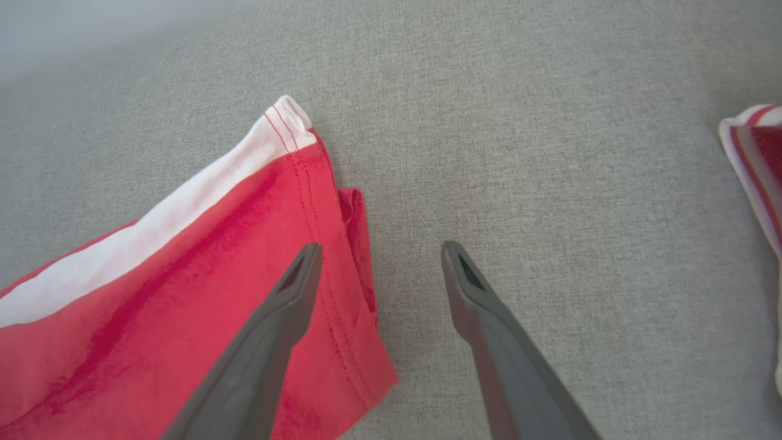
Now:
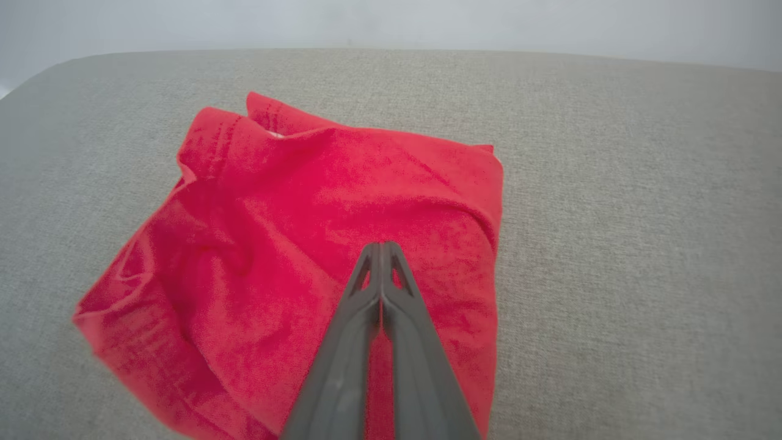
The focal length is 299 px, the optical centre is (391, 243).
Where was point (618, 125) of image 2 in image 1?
[467, 93]
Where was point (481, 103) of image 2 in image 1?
[306, 102]
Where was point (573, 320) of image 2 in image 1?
[415, 378]
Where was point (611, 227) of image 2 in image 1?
hidden
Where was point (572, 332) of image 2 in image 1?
[414, 392]
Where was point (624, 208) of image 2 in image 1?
[466, 225]
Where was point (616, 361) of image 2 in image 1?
[458, 413]
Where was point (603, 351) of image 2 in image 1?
[445, 405]
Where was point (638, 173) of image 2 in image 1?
[486, 168]
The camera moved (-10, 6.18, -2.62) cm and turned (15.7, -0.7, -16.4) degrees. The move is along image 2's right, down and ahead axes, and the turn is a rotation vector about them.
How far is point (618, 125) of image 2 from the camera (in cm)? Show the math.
Match in image 1: (467, 93)
Lens distortion: small
Corrected for the turn = (467, 93) rotated by (-15.7, 0.7, 16.4) degrees = (490, 209)
Parallax in x = 490 - 618 = -128 px
Pixels from centre = 490 - 391 = 99 px
Depth = (focal length × move right - pixels from centre × move ahead) / parallax = (299 × (-10) - 99 × (-2.62)) / (-128) = (-2990 - (-259.38)) / (-128) = -2730.62 / (-128) = 21.3 cm
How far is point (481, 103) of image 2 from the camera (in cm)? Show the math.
Match in image 1: (306, 102)
Lens distortion: small
Corrected for the turn = (306, 102) rotated by (-15.7, 0.7, 16.4) degrees = (346, 176)
Parallax in x = 346 - 481 = -135 px
Pixels from centre = 346 - 391 = -45 px
Depth = (focal length × move right - pixels from centre × move ahead) / parallax = (299 × (-10) - (-45) × (-2.62)) / (-135) = (-2990 - 117.9) / (-135) = -3107.9 / (-135) = 23.0 cm
